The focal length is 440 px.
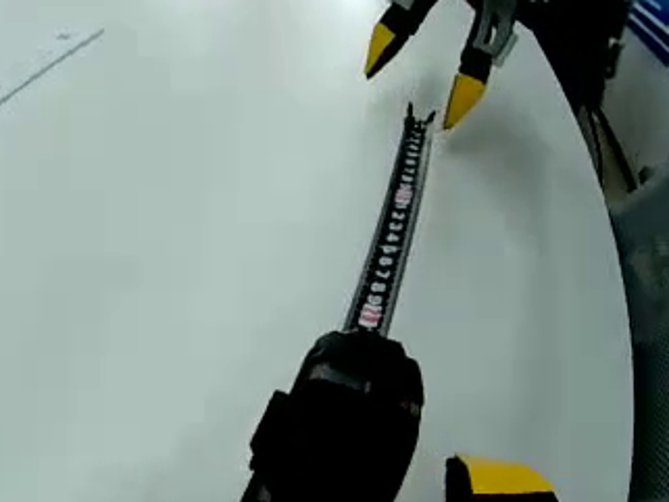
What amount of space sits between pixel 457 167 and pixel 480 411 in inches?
8.03

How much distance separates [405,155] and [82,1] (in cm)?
54.4

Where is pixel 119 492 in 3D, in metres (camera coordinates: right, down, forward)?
(-0.088, 0.108, 0.158)

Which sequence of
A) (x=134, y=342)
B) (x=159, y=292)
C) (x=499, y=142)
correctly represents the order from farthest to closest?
(x=499, y=142) → (x=159, y=292) → (x=134, y=342)

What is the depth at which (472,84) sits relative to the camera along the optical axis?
32.4 centimetres

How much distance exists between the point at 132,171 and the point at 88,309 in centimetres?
11.6

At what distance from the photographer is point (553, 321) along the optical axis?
0.899 feet

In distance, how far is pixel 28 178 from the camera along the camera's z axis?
0.263 m

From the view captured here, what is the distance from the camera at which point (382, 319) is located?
0.246m

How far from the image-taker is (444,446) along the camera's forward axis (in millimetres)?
207

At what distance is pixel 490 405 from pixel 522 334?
0.056 meters

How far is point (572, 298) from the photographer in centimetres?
29.2

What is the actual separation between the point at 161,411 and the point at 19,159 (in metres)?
0.236

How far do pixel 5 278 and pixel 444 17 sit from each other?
708 millimetres

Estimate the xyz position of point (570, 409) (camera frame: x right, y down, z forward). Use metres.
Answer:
(0.151, 0.092, 0.235)

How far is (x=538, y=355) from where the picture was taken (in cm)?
25.5

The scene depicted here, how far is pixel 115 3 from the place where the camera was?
512mm

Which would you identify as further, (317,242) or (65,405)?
(317,242)

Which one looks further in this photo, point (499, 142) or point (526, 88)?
point (526, 88)

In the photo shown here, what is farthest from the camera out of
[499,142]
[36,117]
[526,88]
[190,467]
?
[526,88]

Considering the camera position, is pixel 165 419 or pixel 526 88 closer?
pixel 165 419

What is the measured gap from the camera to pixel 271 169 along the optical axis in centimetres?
31.2

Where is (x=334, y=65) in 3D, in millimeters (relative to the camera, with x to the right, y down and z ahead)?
(8, -193, 440)
